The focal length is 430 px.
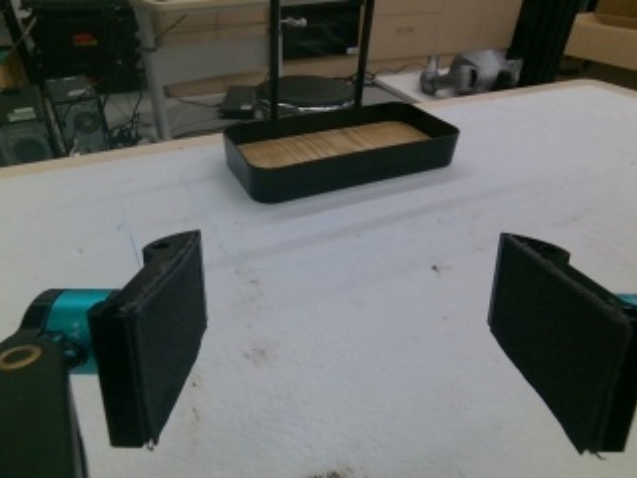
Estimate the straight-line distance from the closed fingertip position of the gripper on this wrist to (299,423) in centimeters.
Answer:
10.7

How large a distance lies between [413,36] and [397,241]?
2793 mm

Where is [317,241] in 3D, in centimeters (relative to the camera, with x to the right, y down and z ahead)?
(-0.1, 0.2, 30.1)

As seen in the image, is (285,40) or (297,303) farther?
(285,40)

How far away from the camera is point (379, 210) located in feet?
1.109

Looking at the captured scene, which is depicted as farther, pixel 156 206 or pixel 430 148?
pixel 430 148

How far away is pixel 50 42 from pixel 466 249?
2754mm

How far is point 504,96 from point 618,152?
0.185 meters

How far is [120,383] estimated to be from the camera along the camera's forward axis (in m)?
0.068

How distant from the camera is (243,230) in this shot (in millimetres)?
310

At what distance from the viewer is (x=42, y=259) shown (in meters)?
0.275

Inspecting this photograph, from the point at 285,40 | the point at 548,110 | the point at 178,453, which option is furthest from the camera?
the point at 285,40

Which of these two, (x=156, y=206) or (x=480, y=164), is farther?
(x=480, y=164)

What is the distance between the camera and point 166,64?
1.726 meters

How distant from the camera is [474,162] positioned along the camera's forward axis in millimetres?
413

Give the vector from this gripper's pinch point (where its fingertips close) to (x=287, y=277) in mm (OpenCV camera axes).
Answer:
(-26, 17, 155)

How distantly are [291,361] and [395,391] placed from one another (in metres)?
0.052

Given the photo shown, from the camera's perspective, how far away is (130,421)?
7.0 centimetres

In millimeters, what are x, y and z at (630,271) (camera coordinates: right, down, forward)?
(203, 21, 285)

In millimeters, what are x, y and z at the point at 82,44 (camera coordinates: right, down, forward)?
(-1303, -1073, 2336)

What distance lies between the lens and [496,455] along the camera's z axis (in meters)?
0.181

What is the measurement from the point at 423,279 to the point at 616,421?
20.3 centimetres

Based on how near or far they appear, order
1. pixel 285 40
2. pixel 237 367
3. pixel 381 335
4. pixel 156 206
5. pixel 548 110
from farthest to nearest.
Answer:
pixel 285 40, pixel 548 110, pixel 156 206, pixel 381 335, pixel 237 367

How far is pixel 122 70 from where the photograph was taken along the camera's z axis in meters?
2.463

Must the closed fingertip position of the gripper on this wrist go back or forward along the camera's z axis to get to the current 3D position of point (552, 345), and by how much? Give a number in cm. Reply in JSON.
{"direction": "back", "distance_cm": 3.0}

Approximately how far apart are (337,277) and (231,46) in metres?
1.849

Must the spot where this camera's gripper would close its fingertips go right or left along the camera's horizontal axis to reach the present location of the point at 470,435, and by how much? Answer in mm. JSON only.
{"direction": "right", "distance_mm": 59}
